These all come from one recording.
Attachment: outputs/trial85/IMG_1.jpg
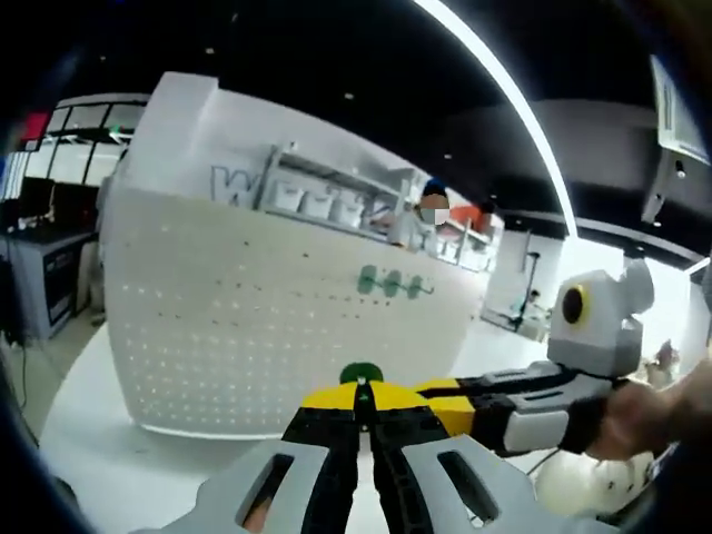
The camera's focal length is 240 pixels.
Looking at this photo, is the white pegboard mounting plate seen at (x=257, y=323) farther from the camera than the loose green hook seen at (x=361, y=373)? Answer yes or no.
yes
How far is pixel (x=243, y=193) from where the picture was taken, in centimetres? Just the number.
230
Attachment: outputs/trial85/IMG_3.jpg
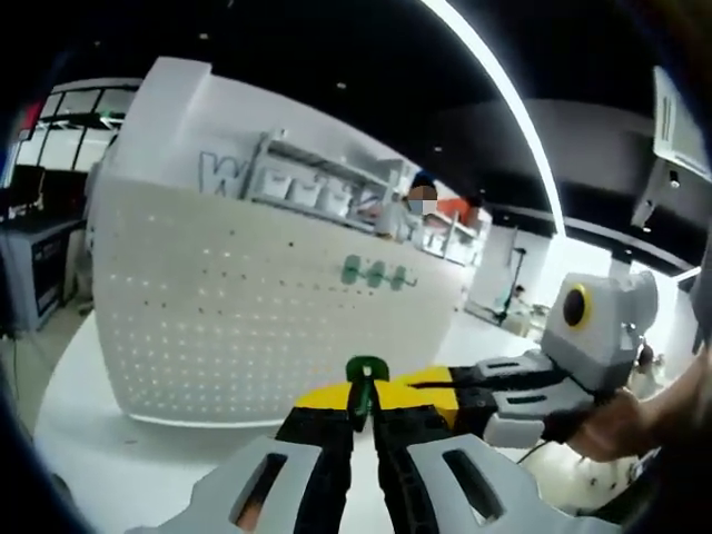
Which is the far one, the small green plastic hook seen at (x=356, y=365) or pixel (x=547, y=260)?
pixel (x=547, y=260)
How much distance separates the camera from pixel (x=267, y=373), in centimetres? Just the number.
33
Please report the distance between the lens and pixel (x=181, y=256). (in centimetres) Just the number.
22
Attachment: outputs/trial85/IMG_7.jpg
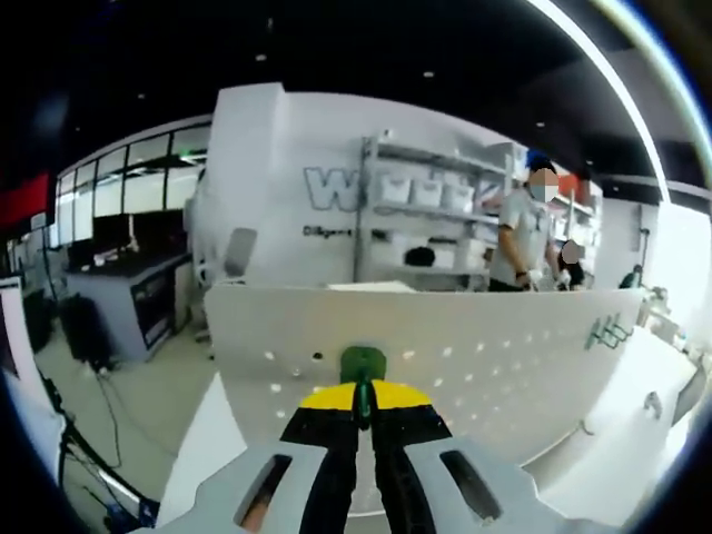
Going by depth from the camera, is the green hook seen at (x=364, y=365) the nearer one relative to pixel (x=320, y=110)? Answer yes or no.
yes
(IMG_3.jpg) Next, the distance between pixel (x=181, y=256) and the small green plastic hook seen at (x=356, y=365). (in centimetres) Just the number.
24
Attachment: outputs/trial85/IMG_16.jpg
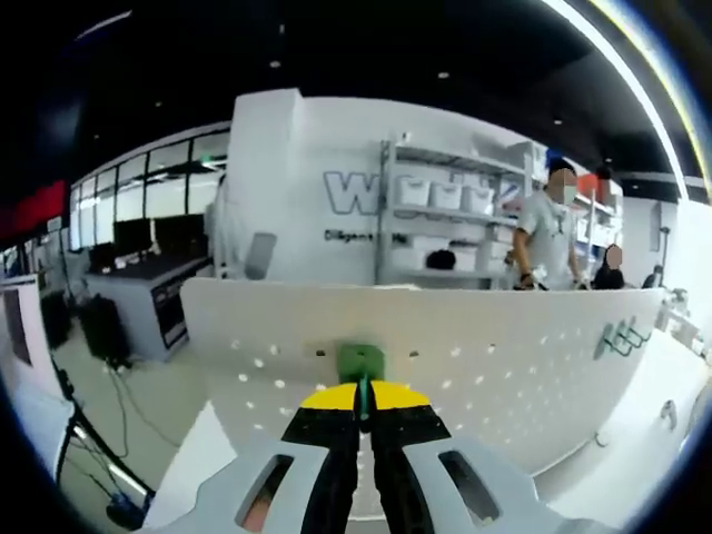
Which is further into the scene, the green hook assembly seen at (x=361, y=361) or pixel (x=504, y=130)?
pixel (x=504, y=130)
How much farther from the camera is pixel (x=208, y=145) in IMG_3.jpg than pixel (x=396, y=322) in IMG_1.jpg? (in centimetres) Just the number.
149
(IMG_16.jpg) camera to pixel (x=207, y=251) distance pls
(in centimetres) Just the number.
208
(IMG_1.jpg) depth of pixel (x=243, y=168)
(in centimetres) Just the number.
222
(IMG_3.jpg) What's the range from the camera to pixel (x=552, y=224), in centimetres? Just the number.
409
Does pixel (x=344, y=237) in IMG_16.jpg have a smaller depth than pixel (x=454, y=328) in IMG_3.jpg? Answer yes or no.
no
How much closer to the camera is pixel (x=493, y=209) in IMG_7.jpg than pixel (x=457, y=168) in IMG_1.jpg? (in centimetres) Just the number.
85
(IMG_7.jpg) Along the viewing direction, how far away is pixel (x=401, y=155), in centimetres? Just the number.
216
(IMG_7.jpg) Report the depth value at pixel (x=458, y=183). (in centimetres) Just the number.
258
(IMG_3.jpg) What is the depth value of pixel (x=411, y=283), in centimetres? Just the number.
44
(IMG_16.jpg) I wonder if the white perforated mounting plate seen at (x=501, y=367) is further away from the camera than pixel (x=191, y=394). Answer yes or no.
no
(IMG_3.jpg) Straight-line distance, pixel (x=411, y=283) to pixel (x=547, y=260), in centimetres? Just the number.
565
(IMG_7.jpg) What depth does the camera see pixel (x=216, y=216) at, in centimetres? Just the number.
204
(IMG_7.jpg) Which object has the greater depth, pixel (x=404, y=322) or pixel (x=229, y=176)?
pixel (x=229, y=176)
